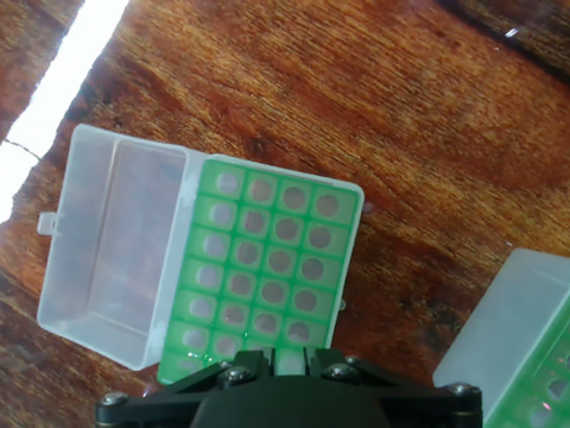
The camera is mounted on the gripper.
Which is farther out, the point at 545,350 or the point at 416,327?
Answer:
The point at 416,327
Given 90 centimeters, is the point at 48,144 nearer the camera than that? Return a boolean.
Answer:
True
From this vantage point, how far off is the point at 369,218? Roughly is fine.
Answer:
40 centimeters
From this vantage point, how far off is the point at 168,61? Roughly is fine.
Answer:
41 centimeters
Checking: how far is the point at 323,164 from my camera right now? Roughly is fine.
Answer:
40 centimeters
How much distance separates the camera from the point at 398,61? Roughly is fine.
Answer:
39 centimeters
